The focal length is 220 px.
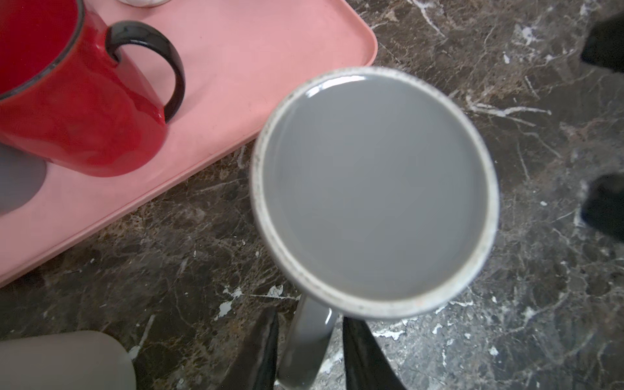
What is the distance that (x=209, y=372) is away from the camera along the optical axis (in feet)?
0.476

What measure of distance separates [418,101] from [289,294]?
0.461ft

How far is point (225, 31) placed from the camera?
0.727 ft

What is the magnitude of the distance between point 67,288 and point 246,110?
0.598 feet

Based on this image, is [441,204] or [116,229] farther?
[116,229]

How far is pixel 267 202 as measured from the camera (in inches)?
2.41

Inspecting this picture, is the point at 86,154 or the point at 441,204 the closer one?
the point at 441,204

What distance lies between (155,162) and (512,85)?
0.345 meters

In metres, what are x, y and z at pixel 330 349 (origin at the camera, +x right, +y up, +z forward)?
(0.014, -0.101, 0.152)

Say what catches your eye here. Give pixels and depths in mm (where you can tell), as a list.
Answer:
- grey mug (371, 188)
- tabletop (540, 304): 166 mm
- handle (304, 344): 84 mm
- pink tray (236, 67): 210 mm

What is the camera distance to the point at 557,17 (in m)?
0.252

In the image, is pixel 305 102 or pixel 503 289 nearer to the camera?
pixel 305 102

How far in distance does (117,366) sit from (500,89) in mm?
378

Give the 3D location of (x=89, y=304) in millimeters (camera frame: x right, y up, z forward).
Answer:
(-154, -72, 153)

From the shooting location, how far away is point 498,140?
203 mm

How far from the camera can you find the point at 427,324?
15.9 centimetres

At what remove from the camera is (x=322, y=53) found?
219 mm

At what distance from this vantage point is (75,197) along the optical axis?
170mm
